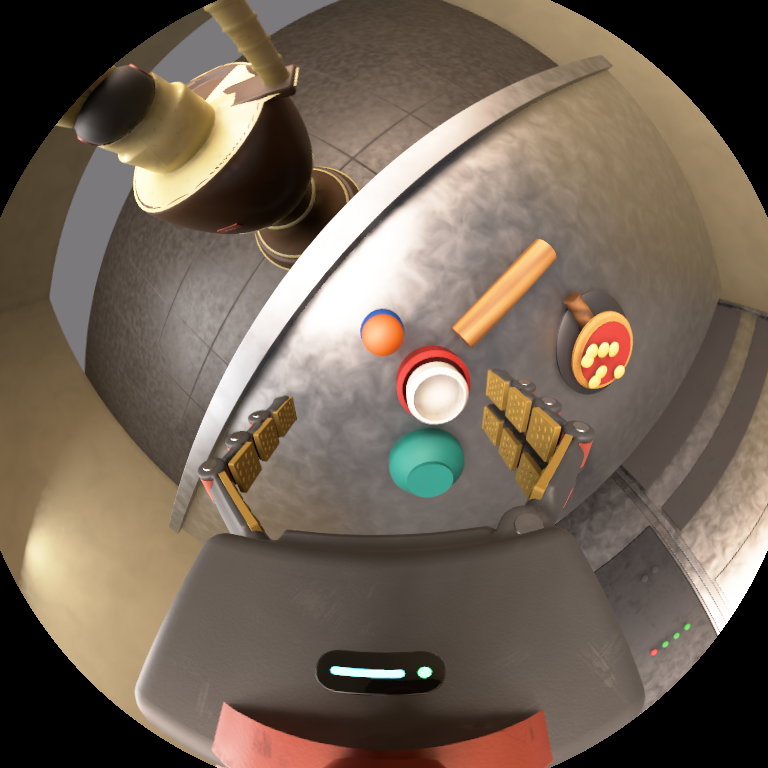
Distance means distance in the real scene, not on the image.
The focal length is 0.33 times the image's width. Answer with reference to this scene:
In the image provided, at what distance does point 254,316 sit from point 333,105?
1344 mm

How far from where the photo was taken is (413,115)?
0.795 m

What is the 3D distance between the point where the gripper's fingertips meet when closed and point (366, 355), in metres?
0.336

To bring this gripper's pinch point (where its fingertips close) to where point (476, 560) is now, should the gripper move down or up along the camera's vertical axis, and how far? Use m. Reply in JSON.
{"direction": "down", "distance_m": 0.021}

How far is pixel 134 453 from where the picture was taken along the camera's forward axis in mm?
1558

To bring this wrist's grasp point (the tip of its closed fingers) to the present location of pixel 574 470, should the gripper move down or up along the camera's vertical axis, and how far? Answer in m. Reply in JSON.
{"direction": "down", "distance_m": 0.017}

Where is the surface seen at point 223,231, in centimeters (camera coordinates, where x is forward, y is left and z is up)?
(42.7, 37.2, 35.4)

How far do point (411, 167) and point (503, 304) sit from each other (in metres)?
0.299

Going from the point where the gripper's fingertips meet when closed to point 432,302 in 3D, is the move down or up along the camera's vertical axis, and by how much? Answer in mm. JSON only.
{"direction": "up", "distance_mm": 168}

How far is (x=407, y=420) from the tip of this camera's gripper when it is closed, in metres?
0.385

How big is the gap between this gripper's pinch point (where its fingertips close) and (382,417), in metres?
0.380

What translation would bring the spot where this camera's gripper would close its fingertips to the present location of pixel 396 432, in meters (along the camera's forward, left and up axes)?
(0.388, -0.024, -0.095)

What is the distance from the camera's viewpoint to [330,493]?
63.2cm

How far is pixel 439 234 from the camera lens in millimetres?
407

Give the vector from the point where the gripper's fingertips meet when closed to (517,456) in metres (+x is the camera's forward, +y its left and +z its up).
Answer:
(-0.048, -0.069, -0.026)

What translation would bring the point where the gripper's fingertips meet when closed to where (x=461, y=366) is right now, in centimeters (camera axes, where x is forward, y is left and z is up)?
(28.0, -13.9, 4.6)

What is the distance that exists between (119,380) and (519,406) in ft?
9.123

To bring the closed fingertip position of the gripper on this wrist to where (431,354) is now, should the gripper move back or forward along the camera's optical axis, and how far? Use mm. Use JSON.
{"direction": "forward", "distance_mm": 275}

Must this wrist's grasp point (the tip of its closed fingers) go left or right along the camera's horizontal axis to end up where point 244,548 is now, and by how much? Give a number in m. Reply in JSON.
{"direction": "left", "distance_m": 0.034}

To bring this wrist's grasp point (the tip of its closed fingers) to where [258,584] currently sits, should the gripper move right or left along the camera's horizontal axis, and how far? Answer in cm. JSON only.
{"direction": "left", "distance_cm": 2.8}
